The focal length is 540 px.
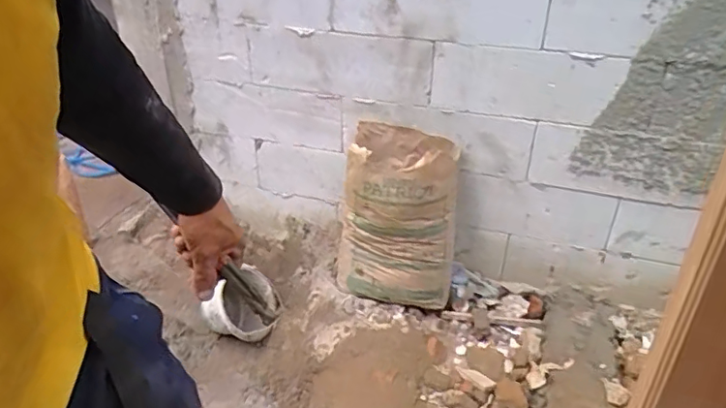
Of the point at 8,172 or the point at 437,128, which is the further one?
the point at 437,128

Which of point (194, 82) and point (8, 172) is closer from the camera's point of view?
point (8, 172)

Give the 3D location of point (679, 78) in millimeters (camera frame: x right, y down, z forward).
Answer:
(823, -325, 1420)

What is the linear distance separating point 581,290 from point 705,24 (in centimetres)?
86.5

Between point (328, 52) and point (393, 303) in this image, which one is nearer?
point (328, 52)

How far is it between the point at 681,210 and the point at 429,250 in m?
0.738

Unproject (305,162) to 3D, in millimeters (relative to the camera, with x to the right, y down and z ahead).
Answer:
(-196, -142, 1853)

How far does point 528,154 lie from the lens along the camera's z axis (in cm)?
161.3

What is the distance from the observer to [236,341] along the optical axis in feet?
6.008

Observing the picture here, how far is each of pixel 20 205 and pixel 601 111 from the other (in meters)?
1.527

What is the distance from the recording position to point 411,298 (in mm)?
1751

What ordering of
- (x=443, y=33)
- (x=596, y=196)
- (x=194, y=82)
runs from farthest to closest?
(x=194, y=82) > (x=596, y=196) > (x=443, y=33)

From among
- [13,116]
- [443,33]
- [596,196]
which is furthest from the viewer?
[596,196]

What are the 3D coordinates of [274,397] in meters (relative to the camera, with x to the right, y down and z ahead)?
(-0.268, 0.586, 1.645)

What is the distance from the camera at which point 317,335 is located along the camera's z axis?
1698 mm

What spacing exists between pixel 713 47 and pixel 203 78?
4.829ft

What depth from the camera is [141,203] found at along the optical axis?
2.265m

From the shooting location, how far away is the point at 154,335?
0.605 m

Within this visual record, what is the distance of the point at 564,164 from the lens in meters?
1.610

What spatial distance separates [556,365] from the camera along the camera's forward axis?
1569 mm

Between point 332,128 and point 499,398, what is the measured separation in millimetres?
950

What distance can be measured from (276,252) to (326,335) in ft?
1.548

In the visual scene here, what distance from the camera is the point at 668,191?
157.0 centimetres
